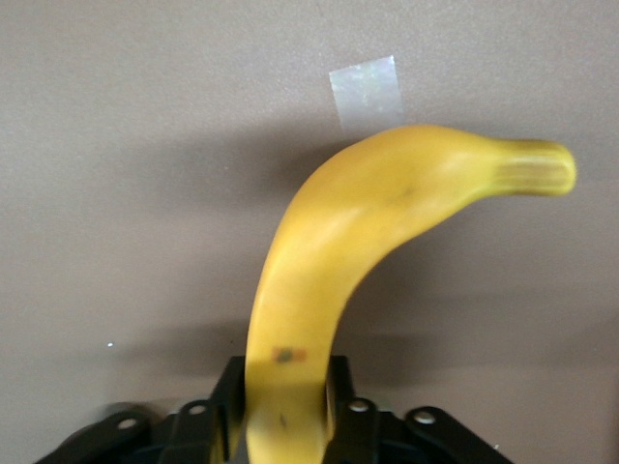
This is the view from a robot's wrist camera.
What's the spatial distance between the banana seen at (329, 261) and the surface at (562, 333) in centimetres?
11.7 centimeters

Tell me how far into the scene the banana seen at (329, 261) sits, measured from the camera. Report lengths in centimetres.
11.9 centimeters

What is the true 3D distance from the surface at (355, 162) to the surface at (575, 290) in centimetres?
11.2 centimeters

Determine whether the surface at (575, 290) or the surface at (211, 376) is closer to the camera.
the surface at (575, 290)

